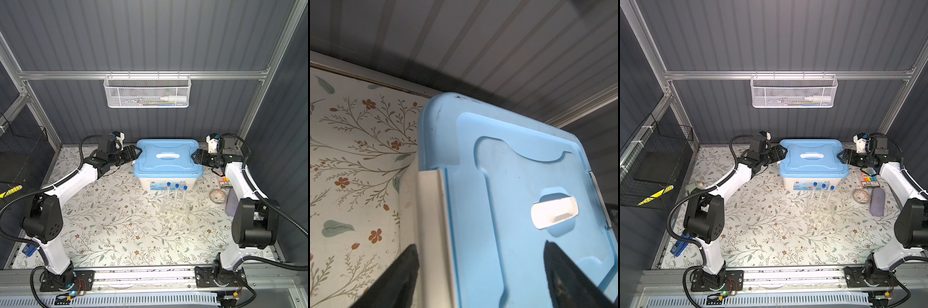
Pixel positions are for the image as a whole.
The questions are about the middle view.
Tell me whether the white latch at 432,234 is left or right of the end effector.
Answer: Left, no doubt.
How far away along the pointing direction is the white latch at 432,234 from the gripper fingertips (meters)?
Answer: Around 0.020 meters to go.
